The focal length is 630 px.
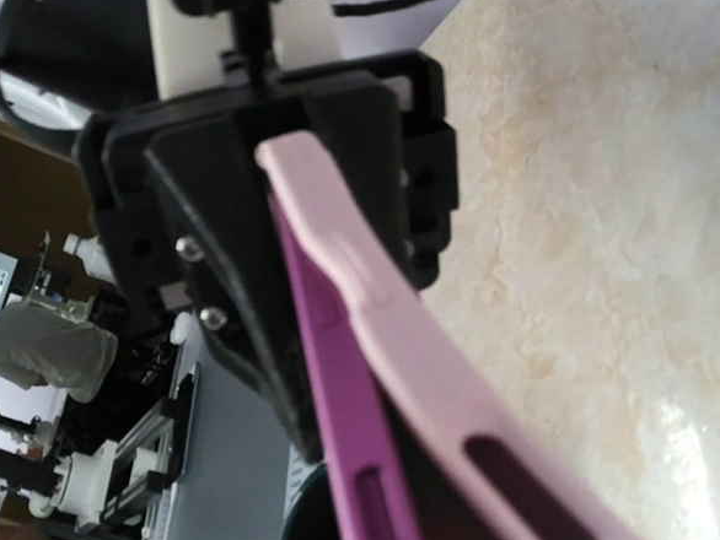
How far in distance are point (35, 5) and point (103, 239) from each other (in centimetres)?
9.3

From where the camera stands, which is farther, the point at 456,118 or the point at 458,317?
the point at 456,118

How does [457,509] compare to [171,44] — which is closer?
[457,509]

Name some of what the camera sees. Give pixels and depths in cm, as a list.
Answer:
- pink case [391, 308]: 8.3 cm
- purple phone [342, 431]: 7.5 cm

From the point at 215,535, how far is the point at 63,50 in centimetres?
52.1

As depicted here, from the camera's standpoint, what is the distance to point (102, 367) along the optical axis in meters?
2.745

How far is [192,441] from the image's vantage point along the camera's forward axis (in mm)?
756

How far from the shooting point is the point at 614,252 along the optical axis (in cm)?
29.1

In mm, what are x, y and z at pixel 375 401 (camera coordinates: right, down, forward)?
(2, 17, 78)

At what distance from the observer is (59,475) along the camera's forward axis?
100.6 cm

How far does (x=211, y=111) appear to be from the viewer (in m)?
0.140

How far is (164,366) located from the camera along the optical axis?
3356mm

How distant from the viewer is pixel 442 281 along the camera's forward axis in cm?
41.4

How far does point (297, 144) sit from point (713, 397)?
19.5 cm

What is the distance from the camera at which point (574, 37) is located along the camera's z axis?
38.0 centimetres

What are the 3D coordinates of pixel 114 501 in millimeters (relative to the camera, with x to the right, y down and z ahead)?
(-387, 365, 917)

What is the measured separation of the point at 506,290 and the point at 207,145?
254mm

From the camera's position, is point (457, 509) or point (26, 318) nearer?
point (457, 509)
